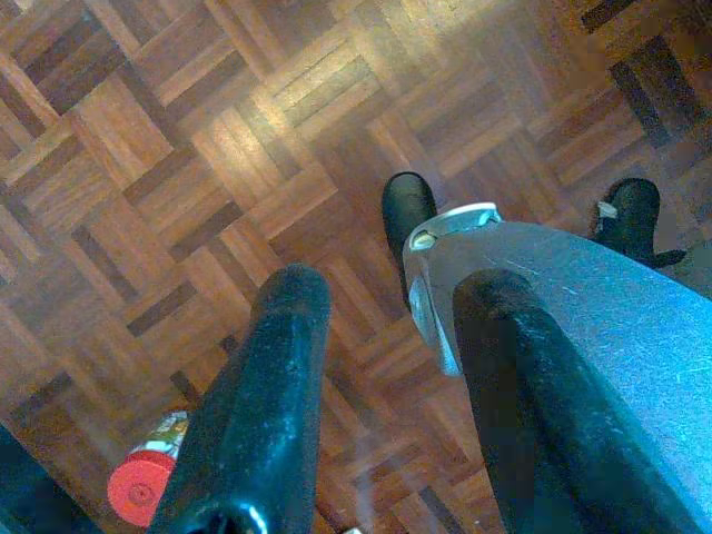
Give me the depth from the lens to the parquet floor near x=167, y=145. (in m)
0.600 metres

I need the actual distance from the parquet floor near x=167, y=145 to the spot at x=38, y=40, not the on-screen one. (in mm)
206 millimetres

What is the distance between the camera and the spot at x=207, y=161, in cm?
60.2 centimetres

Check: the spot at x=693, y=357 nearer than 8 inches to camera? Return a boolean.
True

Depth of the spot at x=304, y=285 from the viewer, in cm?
8.9 centimetres

